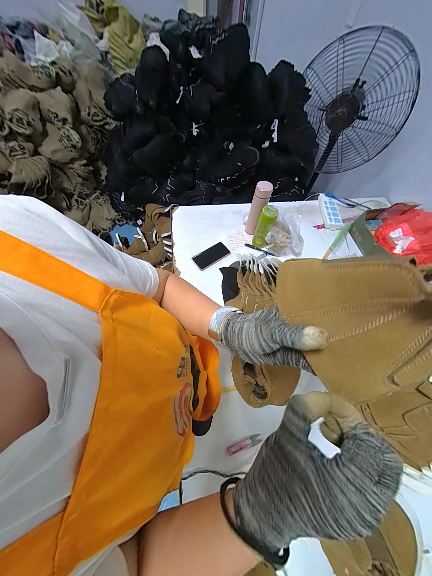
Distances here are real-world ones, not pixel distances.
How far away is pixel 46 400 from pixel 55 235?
0.143 metres

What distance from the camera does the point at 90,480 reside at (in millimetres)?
151

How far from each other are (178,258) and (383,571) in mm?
937

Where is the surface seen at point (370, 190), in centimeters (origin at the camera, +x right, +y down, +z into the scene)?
(102.8, -65.0, 124.6)

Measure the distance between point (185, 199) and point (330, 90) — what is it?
1100 millimetres

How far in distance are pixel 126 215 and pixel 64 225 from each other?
197.7 cm

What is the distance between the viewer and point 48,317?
156mm

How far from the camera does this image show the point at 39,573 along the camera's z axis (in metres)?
0.116

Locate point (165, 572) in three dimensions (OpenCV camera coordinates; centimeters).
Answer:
(-4.9, 27.7, 18.2)

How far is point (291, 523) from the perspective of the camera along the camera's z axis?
14.4 centimetres

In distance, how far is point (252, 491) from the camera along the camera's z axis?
6.65 inches

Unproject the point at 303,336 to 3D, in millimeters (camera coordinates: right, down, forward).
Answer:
(88, 49, 188)

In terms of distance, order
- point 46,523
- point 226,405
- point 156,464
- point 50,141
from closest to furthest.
point 46,523 < point 156,464 < point 226,405 < point 50,141

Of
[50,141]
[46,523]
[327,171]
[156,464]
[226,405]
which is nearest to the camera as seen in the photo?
[46,523]

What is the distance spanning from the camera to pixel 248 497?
0.169 metres

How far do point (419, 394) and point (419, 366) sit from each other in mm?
411

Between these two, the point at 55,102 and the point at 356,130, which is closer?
the point at 356,130

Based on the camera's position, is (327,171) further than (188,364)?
Yes

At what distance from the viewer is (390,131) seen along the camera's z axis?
0.972m

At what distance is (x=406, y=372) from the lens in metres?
0.158

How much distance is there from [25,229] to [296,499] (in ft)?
1.035

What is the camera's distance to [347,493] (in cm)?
13.2

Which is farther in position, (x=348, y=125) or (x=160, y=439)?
(x=348, y=125)
